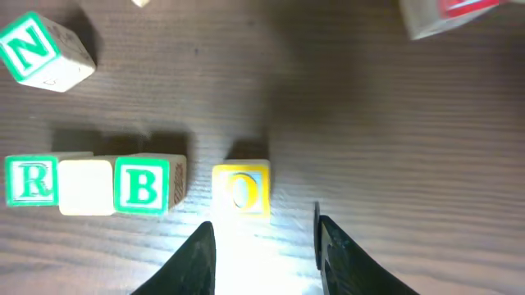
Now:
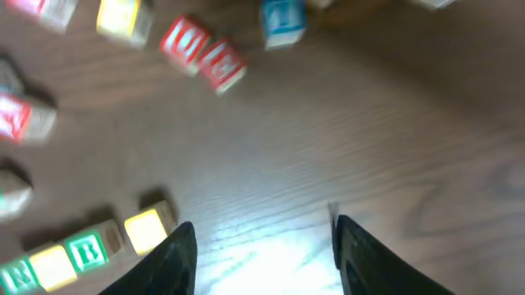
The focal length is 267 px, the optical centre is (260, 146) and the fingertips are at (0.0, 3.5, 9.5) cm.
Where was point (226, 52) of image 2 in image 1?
out of view
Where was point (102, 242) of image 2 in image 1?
[169, 182]
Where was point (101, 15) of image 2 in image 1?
out of view
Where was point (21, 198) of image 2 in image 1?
[80, 76]
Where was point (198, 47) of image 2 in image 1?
out of view
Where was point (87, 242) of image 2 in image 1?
[147, 174]
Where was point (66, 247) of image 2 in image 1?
[116, 169]
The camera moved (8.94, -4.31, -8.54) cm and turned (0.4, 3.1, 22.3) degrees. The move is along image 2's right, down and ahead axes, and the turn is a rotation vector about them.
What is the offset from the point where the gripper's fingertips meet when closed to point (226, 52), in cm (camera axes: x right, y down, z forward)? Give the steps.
Match in image 1: out of view, so can't triangulate
Depth by eye ≈ 21.9 cm
Right of the camera = (x − centre x) × depth / focal length = (226 − 260) × 21.9 / 267 = -2.8 cm
Down from the camera = (y − centre y) × depth / focal length = (52 − 146) × 21.9 / 267 = -7.7 cm
From the fingertips = (right, down, depth) − fingertips = (-2.8, -7.7, 21.9) − (0.0, 3.5, 9.5) = (-2.8, -11.2, 12.4) cm
Between the fingers? no
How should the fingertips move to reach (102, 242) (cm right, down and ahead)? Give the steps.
Match in image 1: (169, 182)
Lens distortion: small
Corrected for the turn = (169, 182) rotated by (-0.4, -3.1, -22.3) degrees = (174, 220)
Parallax in x = 174 − 102 = 72 px
Pixels from centre = 174 − 260 = -86 px
Depth = (focal length × move right − pixels from centre × move ahead) / parallax = (267 × 8.94 − (-86) × (-8.54)) / 72 = (2386.98 − 734.44) / 72 = 1652.54 / 72 = 23.0 cm
Right of the camera = (x − centre x) × depth / focal length = (102 − 260) × 23.0 / 267 = -13.6 cm
Down from the camera = (y − centre y) × depth / focal length = (242 − 146) × 23.0 / 267 = 8.3 cm
From the fingertips = (right, down, depth) − fingertips = (-13.6, 8.3, 23.0) − (0.0, 3.5, 9.5) = (-13.6, 4.8, 13.5) cm
Between the fingers? no
